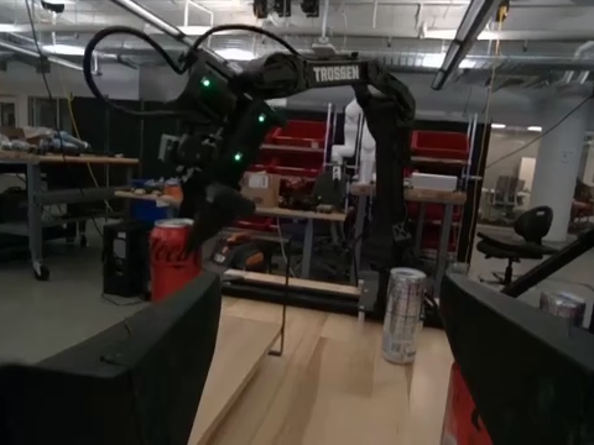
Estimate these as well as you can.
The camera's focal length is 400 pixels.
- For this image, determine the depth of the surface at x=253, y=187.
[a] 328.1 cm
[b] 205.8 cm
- [a]
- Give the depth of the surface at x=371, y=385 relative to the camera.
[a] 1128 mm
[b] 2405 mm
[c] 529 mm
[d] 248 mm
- [c]
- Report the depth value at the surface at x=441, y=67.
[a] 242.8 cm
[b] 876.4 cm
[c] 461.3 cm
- [c]
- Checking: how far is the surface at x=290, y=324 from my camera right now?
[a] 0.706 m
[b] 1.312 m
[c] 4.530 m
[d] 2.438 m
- [a]
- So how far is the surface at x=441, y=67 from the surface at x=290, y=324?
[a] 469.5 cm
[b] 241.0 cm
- [a]
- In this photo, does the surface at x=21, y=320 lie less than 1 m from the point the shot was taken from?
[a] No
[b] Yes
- [a]
